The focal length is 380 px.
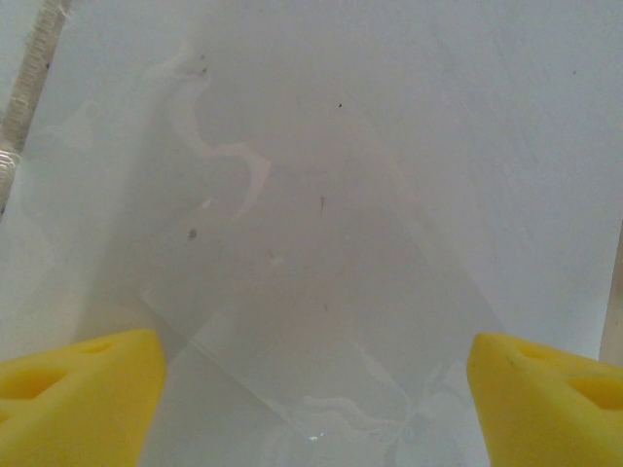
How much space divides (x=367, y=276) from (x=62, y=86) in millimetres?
91

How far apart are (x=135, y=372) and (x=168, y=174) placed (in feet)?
0.150

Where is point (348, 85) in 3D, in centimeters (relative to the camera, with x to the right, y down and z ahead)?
(1.1, -4.4, 11.3)

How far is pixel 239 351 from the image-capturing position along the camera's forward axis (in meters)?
0.100

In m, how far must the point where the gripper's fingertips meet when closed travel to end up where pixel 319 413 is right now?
0.028

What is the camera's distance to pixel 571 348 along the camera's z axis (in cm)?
16.2

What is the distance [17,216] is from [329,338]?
0.082 m

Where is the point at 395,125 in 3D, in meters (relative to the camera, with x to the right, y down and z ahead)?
(0.027, -0.034, 0.120)

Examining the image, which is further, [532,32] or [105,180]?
[532,32]

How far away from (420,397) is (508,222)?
0.072 metres

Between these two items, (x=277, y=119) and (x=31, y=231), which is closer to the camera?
(x=31, y=231)

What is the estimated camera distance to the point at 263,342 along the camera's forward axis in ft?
0.337

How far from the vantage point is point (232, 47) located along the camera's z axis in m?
0.098

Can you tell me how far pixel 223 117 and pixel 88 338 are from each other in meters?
0.061

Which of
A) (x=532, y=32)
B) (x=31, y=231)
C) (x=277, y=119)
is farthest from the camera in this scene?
(x=532, y=32)

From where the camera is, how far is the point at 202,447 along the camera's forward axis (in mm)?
96

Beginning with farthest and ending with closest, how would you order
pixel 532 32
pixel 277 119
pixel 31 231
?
pixel 532 32
pixel 277 119
pixel 31 231

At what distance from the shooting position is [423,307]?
4.98 inches

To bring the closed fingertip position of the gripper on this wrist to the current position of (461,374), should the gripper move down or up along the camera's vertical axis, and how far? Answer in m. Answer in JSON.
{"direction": "down", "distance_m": 0.021}

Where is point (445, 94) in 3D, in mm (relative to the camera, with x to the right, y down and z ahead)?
(46, -47, 129)

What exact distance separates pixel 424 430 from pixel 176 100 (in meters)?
0.127

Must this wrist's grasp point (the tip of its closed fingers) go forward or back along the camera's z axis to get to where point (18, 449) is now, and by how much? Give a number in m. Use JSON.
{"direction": "back", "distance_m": 0.042}

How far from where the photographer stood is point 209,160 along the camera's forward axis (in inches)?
3.78

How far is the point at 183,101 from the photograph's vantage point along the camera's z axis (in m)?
0.093

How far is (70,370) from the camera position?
7.0cm

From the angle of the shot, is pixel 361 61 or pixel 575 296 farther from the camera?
pixel 575 296

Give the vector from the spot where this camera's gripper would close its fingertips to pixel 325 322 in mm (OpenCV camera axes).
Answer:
(4, -3, 16)
